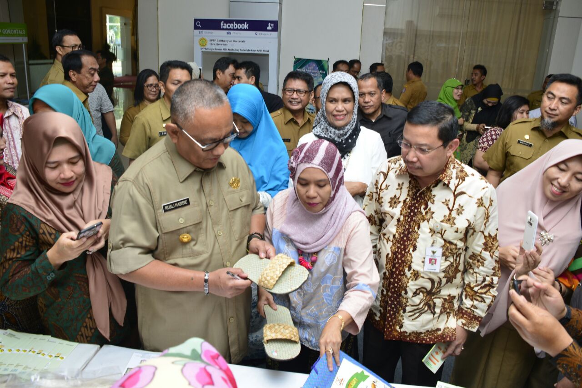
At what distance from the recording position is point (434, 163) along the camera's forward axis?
166 centimetres

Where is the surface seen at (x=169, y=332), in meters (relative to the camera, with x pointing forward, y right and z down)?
(1.59, -0.46, 0.52)

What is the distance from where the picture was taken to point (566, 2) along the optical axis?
7207mm

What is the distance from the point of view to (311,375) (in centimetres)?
135

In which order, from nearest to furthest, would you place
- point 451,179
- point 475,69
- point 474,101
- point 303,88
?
1. point 451,179
2. point 303,88
3. point 474,101
4. point 475,69

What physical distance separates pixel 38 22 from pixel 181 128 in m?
6.84

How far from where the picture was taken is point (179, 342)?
5.20ft

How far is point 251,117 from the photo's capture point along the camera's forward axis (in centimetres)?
232

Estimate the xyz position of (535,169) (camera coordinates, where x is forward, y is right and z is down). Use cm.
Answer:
(199, 116, -12)

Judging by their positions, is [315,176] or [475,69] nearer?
[315,176]

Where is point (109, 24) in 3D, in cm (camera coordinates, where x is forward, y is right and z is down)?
(773, -333, -312)

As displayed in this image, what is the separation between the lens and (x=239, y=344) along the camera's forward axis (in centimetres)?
170

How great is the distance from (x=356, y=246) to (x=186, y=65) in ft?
8.33

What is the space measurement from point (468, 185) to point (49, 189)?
1650 millimetres

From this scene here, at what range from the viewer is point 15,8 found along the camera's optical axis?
6039 mm

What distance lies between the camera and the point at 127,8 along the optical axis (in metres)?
7.75

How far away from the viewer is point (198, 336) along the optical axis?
5.25 ft

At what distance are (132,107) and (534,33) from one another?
23.8 feet

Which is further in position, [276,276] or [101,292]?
[101,292]

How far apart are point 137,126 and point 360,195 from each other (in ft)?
5.68

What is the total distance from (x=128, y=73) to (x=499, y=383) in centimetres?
786

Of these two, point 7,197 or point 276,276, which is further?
point 7,197

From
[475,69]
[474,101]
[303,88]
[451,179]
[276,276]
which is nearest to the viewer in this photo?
[276,276]
